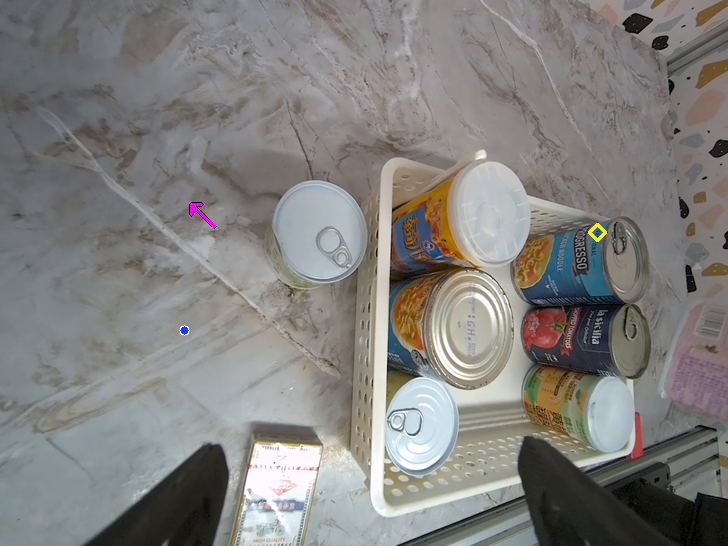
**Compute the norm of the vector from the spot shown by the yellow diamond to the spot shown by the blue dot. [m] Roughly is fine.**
0.40

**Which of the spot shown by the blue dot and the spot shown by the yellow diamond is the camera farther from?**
spot shown by the yellow diamond

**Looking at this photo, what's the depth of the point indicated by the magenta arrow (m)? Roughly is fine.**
0.26

